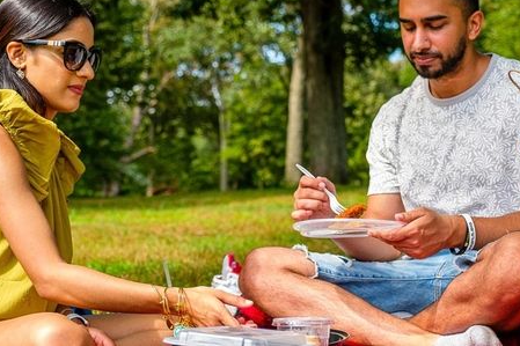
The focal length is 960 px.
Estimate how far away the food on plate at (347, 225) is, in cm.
345.3
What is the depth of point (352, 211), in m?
4.008
